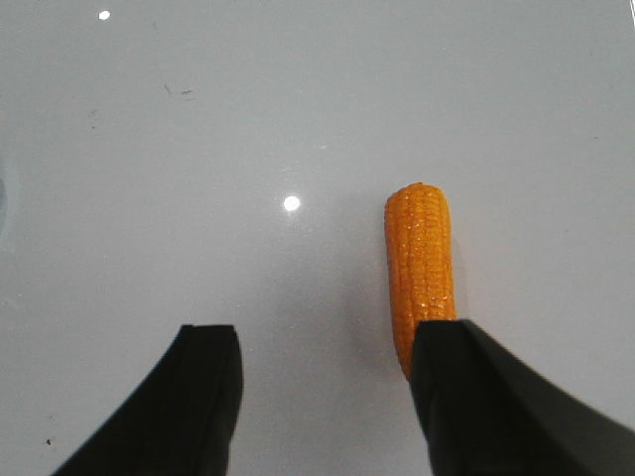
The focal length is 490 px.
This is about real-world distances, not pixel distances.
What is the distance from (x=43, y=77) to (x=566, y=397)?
0.573 meters

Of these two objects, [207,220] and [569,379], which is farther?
[207,220]

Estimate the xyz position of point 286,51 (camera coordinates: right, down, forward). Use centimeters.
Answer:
(-2.7, -17.0, 47.5)

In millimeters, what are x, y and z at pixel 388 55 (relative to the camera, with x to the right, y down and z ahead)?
(68, -157, 450)

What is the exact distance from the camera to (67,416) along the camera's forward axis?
13.36 inches

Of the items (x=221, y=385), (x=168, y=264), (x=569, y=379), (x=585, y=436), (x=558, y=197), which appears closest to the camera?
(x=585, y=436)

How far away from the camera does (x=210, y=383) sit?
91mm

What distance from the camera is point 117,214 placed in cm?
41.6

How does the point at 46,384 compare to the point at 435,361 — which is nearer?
the point at 435,361

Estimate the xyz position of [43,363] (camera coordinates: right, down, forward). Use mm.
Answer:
(-198, 100, 361)

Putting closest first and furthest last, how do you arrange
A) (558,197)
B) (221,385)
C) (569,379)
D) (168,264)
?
(221,385) < (569,379) < (558,197) < (168,264)

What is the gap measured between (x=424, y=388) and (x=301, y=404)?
0.234 meters

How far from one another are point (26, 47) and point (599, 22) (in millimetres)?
579

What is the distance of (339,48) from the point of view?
1.523ft

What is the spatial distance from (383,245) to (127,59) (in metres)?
0.339

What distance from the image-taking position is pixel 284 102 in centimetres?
44.4

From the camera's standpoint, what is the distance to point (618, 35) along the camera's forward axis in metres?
0.417

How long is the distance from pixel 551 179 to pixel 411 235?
0.427ft

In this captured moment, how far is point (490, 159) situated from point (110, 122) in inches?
13.61

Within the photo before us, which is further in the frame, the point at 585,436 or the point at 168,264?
the point at 168,264

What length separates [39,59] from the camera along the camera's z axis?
530mm

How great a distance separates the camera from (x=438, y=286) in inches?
11.79

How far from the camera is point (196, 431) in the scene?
7.9cm
